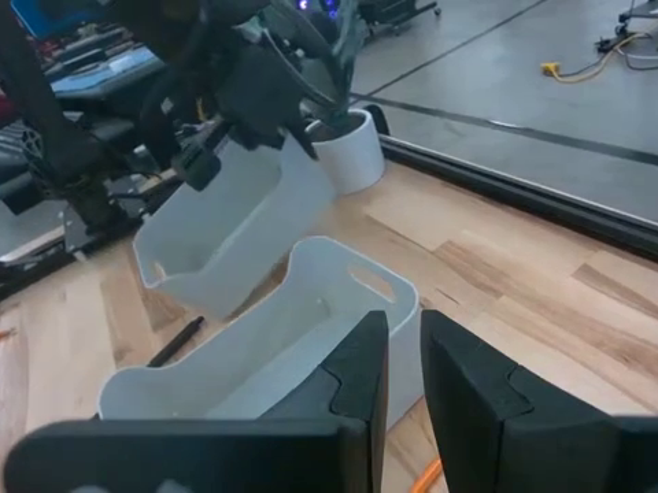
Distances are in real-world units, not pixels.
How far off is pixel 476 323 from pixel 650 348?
11.8 centimetres

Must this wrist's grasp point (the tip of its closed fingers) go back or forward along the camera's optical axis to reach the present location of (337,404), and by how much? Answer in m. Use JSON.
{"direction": "back", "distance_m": 0.046}

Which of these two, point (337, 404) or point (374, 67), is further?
point (374, 67)

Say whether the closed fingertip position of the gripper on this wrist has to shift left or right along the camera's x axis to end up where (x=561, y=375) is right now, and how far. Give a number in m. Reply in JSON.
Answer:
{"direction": "right", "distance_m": 0.138}

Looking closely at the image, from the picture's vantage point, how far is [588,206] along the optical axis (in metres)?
0.385

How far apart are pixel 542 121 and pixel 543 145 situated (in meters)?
0.286

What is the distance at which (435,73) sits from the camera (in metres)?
3.517

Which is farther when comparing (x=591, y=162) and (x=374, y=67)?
(x=374, y=67)

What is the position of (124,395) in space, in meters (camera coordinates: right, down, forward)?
(-0.138, 0.101, 0.310)

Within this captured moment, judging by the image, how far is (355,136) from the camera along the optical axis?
1.795 feet

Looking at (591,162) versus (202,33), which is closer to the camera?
(202,33)

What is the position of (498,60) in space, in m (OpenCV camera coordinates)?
(1.289, -1.414, 3.293)

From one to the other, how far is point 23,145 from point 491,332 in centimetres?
62.0

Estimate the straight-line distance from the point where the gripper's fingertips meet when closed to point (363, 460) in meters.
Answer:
0.056

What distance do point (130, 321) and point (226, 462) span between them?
526 mm

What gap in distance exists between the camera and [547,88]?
8.819ft

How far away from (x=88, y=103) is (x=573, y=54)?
3.108 metres

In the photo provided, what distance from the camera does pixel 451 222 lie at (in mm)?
457

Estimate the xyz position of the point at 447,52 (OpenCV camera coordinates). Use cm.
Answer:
(103.8, -169.4, 381.5)

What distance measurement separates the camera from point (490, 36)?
3.804m

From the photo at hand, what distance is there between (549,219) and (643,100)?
2.430 metres

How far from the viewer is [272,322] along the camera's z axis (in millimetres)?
371

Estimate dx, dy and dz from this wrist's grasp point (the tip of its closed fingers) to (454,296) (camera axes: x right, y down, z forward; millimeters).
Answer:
(90, 24, 269)

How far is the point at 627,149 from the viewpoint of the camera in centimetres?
194.7

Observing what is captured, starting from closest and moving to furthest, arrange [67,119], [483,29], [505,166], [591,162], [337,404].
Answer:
[337,404] → [67,119] → [591,162] → [505,166] → [483,29]

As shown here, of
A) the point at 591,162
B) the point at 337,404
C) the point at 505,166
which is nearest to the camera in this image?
the point at 337,404

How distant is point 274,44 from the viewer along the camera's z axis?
341 mm
